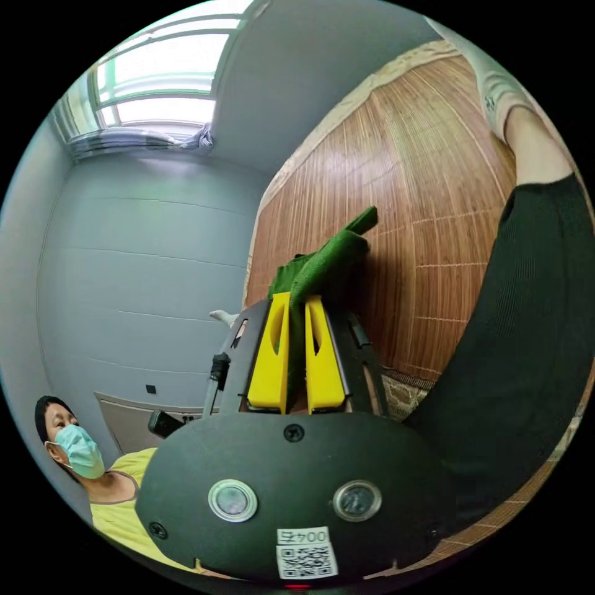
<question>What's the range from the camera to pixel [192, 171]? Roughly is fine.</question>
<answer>Approximately 1.2 m.</answer>
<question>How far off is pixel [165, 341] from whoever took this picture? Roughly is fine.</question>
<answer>Roughly 1.3 m from the viewpoint.</answer>
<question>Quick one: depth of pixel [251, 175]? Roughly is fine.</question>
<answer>1.5 m or so.</answer>
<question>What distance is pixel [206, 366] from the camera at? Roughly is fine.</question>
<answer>About 1.5 m.</answer>
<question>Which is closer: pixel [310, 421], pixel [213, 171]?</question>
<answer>It's pixel [310, 421].</answer>
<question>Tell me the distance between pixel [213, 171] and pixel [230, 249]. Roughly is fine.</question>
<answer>Looks like 0.8 m.</answer>
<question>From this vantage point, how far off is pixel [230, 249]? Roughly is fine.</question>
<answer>Roughly 1.5 m.</answer>
